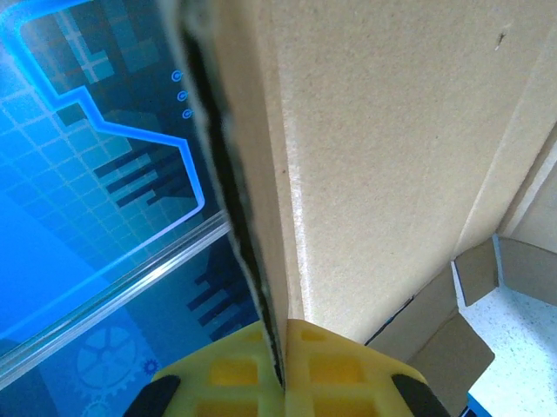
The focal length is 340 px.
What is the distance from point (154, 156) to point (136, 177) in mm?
48

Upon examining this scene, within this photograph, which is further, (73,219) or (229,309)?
(229,309)

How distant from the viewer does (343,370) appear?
0.233 ft

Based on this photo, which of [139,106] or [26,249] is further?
[26,249]

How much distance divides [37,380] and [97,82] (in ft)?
1.977

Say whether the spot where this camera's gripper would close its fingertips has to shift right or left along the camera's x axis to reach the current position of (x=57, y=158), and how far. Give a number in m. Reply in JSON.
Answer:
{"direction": "left", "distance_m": 0.308}

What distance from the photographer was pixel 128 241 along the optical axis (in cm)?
68.3

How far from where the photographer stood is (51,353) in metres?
0.690

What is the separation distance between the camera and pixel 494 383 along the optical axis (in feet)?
1.723

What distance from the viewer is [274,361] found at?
66 mm

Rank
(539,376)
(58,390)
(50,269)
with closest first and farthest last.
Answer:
(539,376), (50,269), (58,390)

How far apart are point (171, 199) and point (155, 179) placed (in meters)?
0.078

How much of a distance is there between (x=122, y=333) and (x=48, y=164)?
1.349ft

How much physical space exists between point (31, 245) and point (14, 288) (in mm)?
103

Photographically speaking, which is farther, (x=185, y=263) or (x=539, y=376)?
(x=185, y=263)

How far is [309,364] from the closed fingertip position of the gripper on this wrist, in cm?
2.4

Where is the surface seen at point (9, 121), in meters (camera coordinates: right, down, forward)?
(-0.316, -0.106, 0.394)

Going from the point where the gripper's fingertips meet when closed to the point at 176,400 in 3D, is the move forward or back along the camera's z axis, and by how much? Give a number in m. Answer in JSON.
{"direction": "back", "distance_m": 0.036}

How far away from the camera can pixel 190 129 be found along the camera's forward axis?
1.935ft

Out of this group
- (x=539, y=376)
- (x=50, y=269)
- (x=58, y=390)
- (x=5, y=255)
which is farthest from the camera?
(x=58, y=390)

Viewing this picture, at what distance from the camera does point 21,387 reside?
0.658 m

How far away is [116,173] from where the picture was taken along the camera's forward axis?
1.801 ft

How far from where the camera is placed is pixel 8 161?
1.388ft

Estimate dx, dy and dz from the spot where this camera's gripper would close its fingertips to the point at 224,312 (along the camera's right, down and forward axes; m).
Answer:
(-0.122, 0.186, 0.654)

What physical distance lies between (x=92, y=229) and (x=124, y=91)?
10.45 inches

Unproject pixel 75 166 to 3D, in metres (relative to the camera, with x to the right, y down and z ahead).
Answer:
(-0.297, -0.066, 0.491)

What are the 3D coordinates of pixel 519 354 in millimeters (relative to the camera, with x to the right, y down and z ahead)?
(316, 189, 444)
